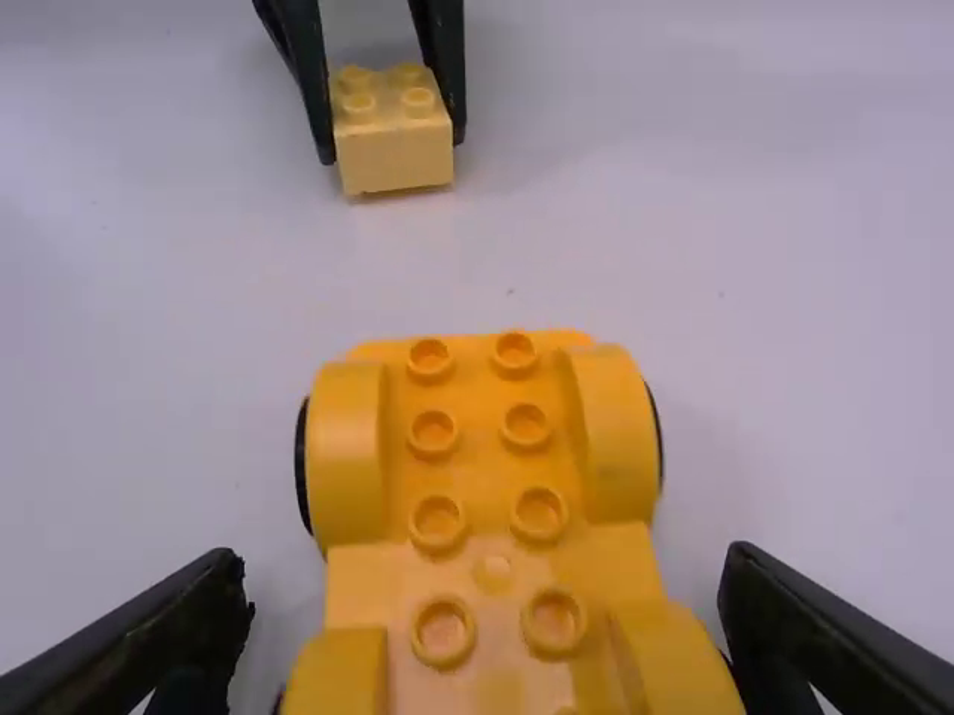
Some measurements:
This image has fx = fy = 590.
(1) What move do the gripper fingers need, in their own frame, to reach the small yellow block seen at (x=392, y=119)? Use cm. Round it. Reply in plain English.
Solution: 2 cm to the left, 6 cm up and 10 cm forward, gripper frame.
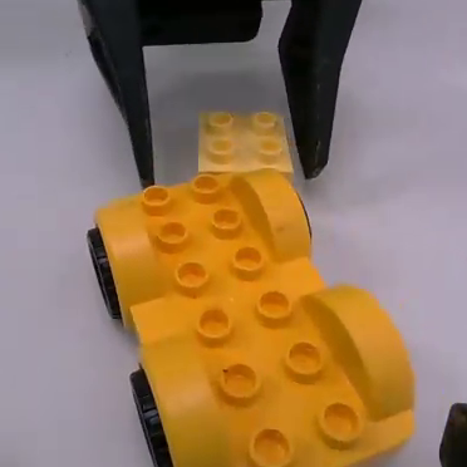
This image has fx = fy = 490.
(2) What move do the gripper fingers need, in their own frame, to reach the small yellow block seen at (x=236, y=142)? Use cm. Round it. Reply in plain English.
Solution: 1 cm to the right, 3 cm up and 10 cm forward, gripper frame.
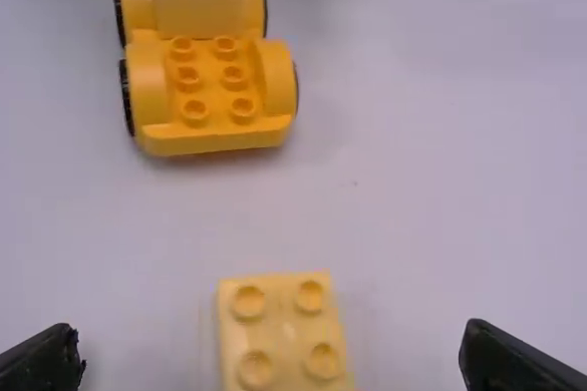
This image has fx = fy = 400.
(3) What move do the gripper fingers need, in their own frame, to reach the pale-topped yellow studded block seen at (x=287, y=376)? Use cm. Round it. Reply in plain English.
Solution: 0 cm to the right, 1 cm down and 0 cm back, gripper frame.
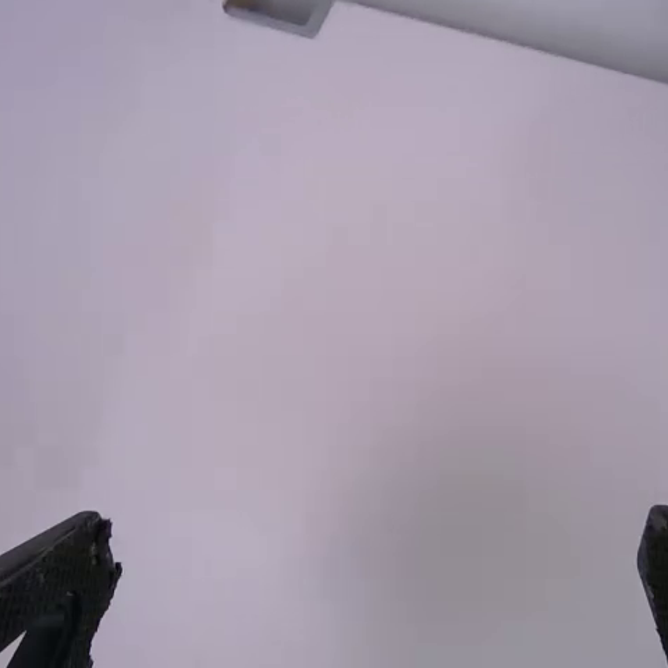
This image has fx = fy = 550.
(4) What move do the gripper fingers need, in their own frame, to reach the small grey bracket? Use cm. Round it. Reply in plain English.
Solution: 4 cm to the left, 10 cm up and 31 cm forward, gripper frame.
